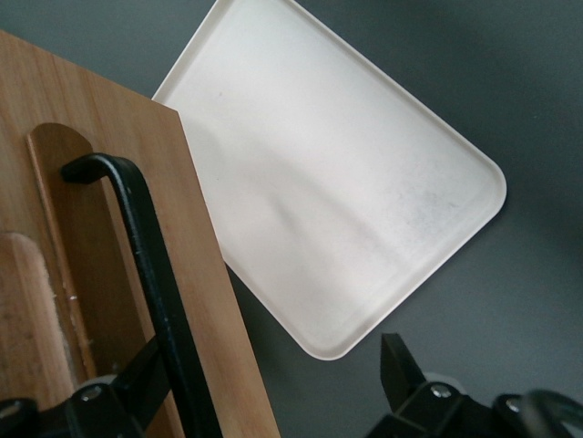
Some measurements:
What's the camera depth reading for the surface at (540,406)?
8.7cm
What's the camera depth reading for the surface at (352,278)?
37.4cm
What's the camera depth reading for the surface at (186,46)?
42.6cm
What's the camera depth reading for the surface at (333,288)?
38.2cm
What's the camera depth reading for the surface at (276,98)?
39.7cm
